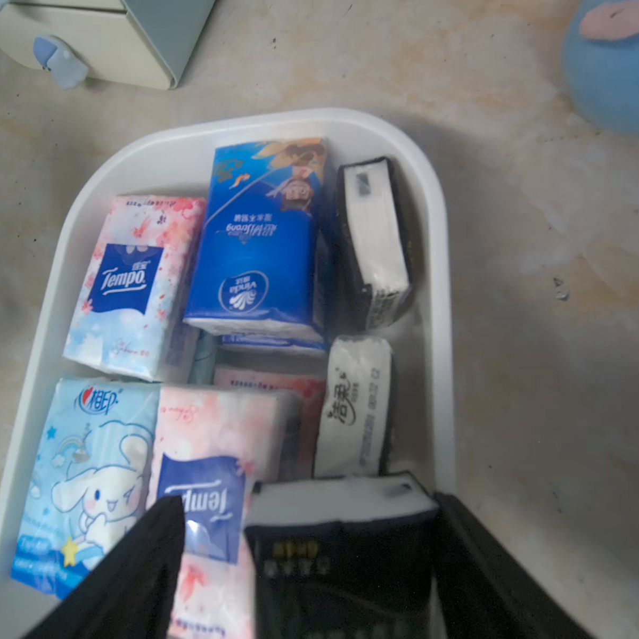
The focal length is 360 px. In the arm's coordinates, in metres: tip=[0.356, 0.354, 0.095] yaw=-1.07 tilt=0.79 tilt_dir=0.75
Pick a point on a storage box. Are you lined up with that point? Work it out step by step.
Storage box: pixel (441, 332)
Spot straight below the gripper: (293, 517)
Offset right in the picture ≈ 0.043 m
Offset up in the picture ≈ 0.047 m
Picture right, in the arm's axes = (cos(yaw), sin(yaw)) = (cos(-1.07), sin(-1.07)) = (0.480, -0.877)
Picture up, in the arm's axes = (-sin(yaw), cos(yaw)) = (0.877, 0.480)
Move = offset right × picture right + offset up × picture up = 0.043 × (0.480, -0.877) + 0.047 × (0.877, 0.480) = (0.062, -0.015) m
Goal = tip + move = (0.356, 0.354) + (0.062, -0.015) = (0.418, 0.339) m
Distance to move = √(0.062² + (-0.015)²) = 0.064 m
Lined up (within 0.02 m)? 0.064 ≥ 0.02, so no
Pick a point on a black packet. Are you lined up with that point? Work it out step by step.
Black packet: pixel (338, 553)
Spot straight below the gripper: (293, 517)
Offset right in the picture ≈ 0.013 m
Offset up in the picture ≈ -0.004 m
Picture right, in the arm's axes = (cos(yaw), sin(yaw)) = (cos(-1.07), sin(-1.07)) = (0.480, -0.877)
Picture up, in the arm's axes = (-sin(yaw), cos(yaw)) = (0.877, 0.480)
Move = offset right × picture right + offset up × picture up = 0.013 × (0.480, -0.877) + (-0.004) × (0.877, 0.480) = (0.003, -0.013) m
Goal = tip + move = (0.356, 0.354) + (0.003, -0.013) = (0.359, 0.341) m
Distance to move = √(0.003² + (-0.013)²) = 0.013 m
Lined up (within 0.02 m)? 0.013 < 0.02, so yes
